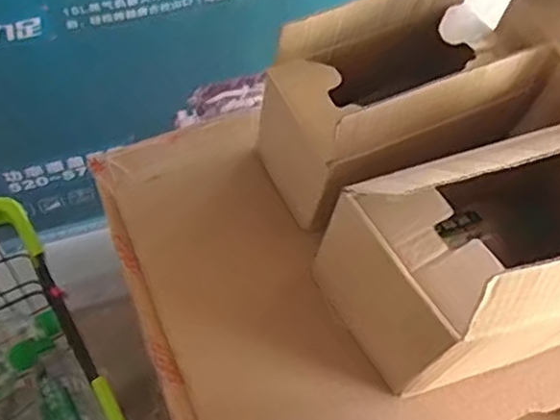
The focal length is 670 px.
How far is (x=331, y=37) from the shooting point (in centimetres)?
55.4

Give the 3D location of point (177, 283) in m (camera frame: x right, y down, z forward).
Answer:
(-0.094, 0.067, 0.610)

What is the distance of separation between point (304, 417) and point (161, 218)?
220 mm

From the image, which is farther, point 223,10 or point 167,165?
point 223,10

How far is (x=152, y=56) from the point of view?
3.248 ft

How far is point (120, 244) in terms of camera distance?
2.018ft

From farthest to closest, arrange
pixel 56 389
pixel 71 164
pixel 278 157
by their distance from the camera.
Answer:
pixel 71 164, pixel 56 389, pixel 278 157

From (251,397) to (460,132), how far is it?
0.921 feet

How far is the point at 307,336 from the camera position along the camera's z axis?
59.4 cm

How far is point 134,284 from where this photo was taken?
60.2cm

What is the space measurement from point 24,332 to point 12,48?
38.0cm

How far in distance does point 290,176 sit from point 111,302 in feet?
2.791

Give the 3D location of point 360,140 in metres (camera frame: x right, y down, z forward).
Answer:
(0.060, -0.052, 0.509)

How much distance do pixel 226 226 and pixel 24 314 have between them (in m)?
0.404

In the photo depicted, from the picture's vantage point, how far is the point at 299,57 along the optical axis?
21.69 inches

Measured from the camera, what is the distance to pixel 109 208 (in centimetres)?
63.8

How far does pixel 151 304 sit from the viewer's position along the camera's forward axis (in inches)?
23.55

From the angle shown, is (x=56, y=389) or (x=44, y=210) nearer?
(x=56, y=389)

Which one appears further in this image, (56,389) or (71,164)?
(71,164)

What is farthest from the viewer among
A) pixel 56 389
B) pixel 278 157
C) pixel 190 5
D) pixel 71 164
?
pixel 71 164

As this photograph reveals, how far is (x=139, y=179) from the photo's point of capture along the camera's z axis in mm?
642

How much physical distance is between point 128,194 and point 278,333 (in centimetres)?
19.4

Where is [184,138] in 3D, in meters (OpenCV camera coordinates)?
(-0.095, -0.071, 0.664)
